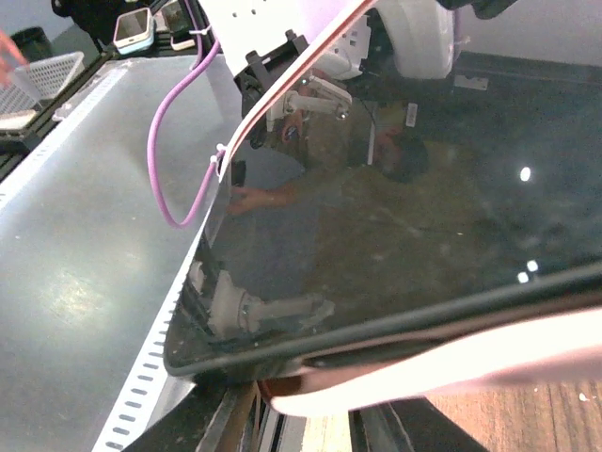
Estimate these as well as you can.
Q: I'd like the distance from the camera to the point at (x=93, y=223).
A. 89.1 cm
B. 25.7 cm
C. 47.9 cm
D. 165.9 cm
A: C. 47.9 cm
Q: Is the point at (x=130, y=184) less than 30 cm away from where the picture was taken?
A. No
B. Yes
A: A. No
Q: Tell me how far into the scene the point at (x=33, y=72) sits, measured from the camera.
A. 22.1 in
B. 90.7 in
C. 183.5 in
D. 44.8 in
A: D. 44.8 in
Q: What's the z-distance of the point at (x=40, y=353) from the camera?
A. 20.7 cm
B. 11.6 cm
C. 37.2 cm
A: C. 37.2 cm
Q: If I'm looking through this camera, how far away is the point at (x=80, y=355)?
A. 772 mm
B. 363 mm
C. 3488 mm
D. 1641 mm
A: B. 363 mm
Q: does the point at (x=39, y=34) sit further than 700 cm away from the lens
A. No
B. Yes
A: A. No
